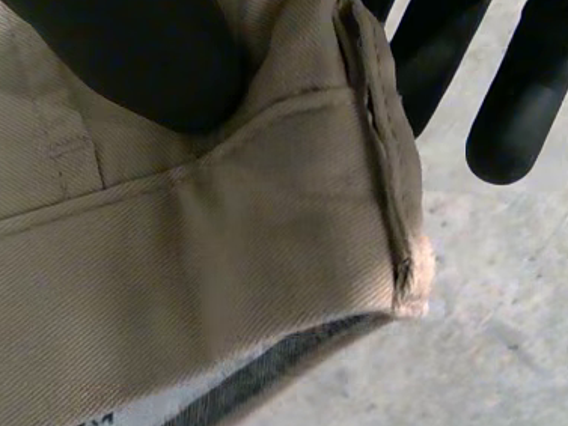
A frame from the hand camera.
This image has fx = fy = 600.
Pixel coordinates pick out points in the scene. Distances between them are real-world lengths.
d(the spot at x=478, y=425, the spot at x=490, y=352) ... 0.077 m
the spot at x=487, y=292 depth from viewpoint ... 0.655 m
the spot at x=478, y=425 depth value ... 0.648 m
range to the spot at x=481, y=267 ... 0.658 m
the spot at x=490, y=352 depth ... 0.651 m
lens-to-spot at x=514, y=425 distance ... 0.640 m
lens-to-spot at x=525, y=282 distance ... 0.647 m
